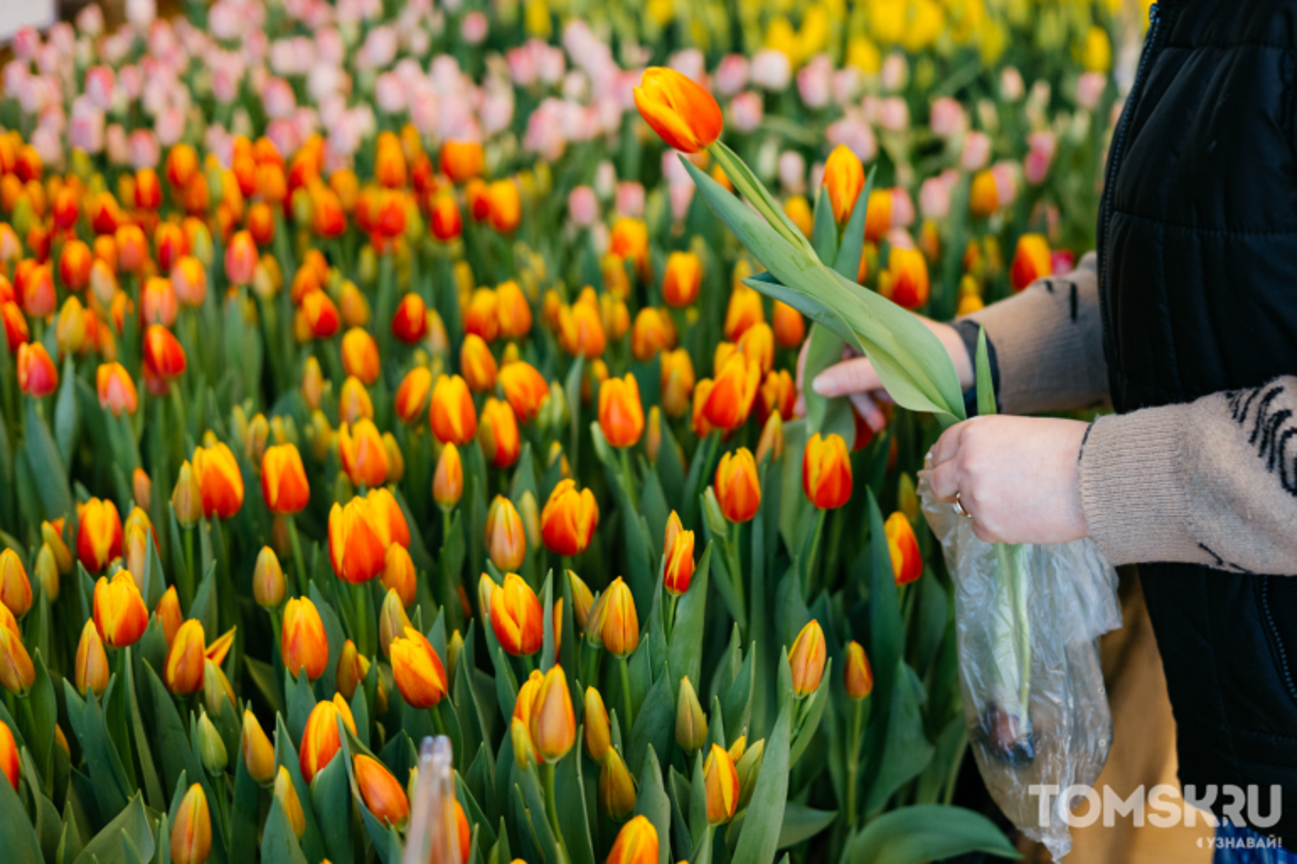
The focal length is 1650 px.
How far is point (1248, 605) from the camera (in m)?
1.066
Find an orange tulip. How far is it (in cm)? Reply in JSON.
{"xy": [677, 110], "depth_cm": 105.0}
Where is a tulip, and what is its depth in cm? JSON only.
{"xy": [553, 716], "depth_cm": 96.0}
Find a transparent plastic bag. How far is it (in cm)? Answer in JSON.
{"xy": [1051, 671], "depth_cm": 117.3}
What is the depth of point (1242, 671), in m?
1.078
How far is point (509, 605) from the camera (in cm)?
103.6
